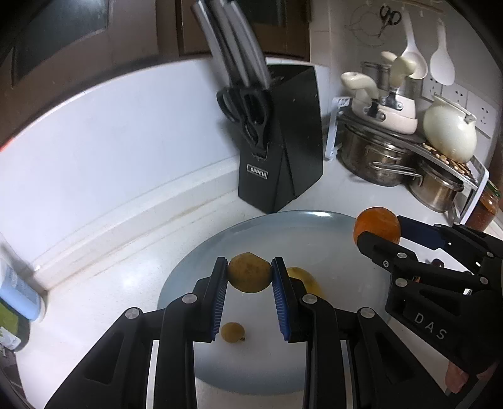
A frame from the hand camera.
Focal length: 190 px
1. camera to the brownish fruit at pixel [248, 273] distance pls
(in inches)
4.3 inches
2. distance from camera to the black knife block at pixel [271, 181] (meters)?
0.282 meters
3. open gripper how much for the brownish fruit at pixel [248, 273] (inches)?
1.1 inches
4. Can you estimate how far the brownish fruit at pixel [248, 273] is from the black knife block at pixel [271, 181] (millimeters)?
195 millimeters
